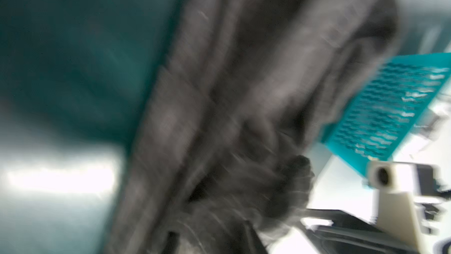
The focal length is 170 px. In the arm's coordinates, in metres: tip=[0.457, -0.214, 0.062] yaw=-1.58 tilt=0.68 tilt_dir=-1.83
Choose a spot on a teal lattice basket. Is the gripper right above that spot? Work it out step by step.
Teal lattice basket: at (382, 114)
Where the gripper would land: (212, 238)
Offset right in the image ≈ 0.379 m
Offset up in the image ≈ -0.044 m, ignoring height (the point only appears above the landing spot because of the viewpoint)
Image right, in the arm's axes = (cos(yaw), sin(yaw)) = (cos(-1.58), sin(-1.58)) = (-0.009, -1.000)
Image up, in the arm's axes = (-sin(yaw), cos(yaw)) = (1.000, -0.009)
Move = offset right × image right + offset up × image up = 0.379 × (-0.009, -1.000) + (-0.044) × (1.000, -0.009) = (-0.047, -0.379) m
Goal = tip + move = (0.457, -0.214) + (-0.047, -0.379) = (0.410, -0.593) m
Distance to move = √((-0.047)² + (-0.379)²) = 0.382 m
Lined up (within 0.02 m)? 0.382 ≥ 0.02, so no
